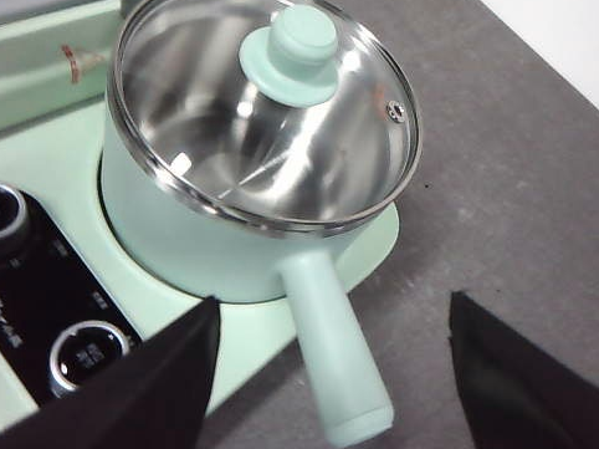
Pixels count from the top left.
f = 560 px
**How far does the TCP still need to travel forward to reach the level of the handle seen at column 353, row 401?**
0.078 m.

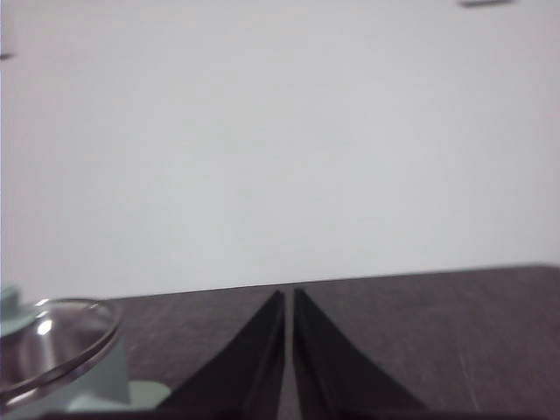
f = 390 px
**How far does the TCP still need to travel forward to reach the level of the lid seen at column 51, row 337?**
0.162 m.

